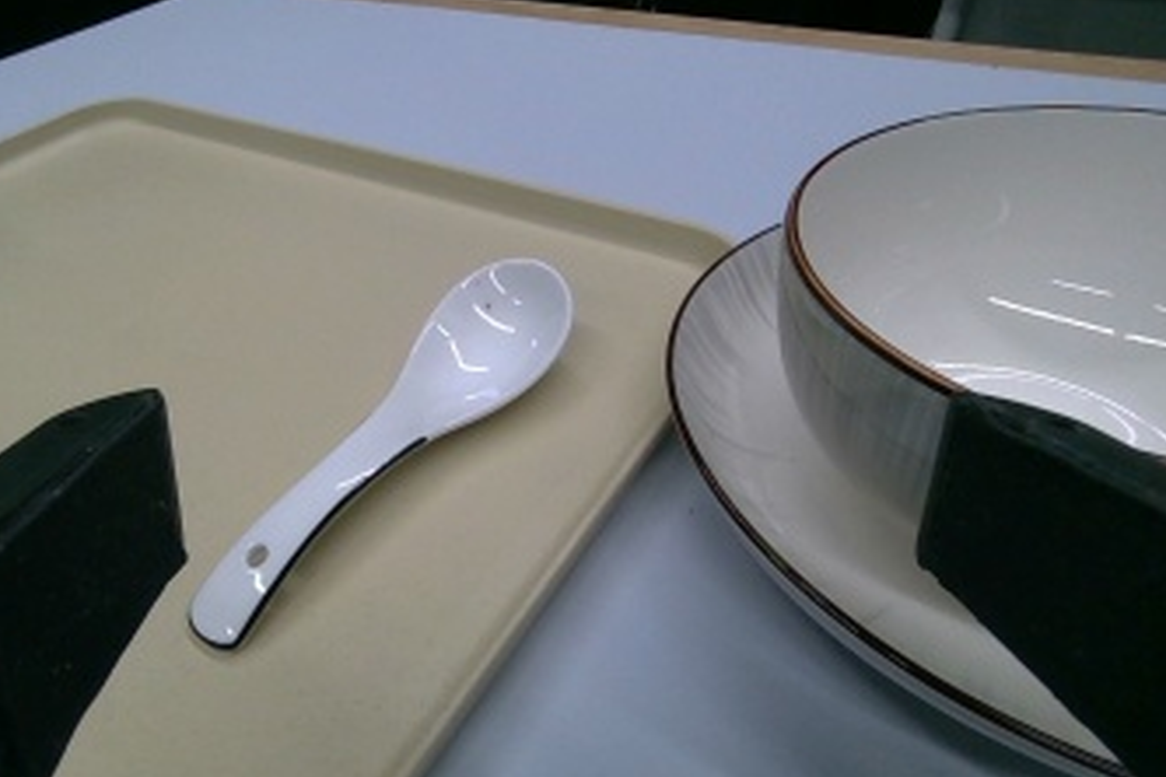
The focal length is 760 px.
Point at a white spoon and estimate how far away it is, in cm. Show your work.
Position in the image: (491, 341)
Opposite edges: (197, 631), (554, 275)
Apparent span = sqrt((554 - 197)**2 + (631 - 275)**2) = 504 px
Physical span ~ 13.7 cm
Depth = focal length * physical span / apparent span = 760 * 13.7 / 504 = 20.7 cm
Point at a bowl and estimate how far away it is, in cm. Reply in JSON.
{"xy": [1003, 236], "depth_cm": 17.5}
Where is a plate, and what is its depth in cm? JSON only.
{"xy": [828, 533], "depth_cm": 16.8}
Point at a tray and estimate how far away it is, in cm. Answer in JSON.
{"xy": [194, 253], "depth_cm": 30.4}
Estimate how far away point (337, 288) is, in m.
0.27
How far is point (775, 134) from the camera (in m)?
0.34
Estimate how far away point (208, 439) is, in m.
0.22
